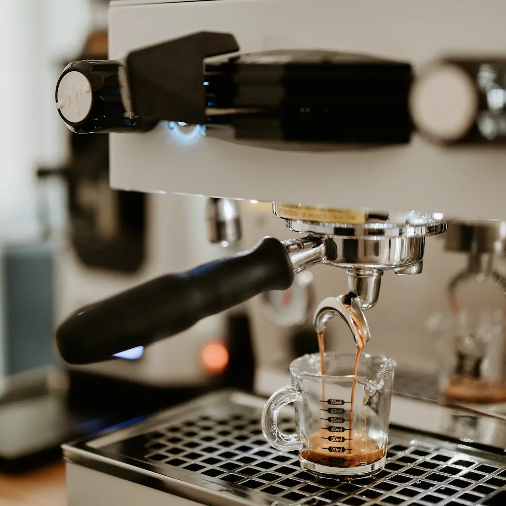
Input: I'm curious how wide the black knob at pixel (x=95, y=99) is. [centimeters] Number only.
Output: 4.4
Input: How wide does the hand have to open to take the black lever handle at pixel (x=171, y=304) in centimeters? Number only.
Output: 3.1
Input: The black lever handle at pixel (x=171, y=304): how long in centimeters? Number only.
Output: 13.4
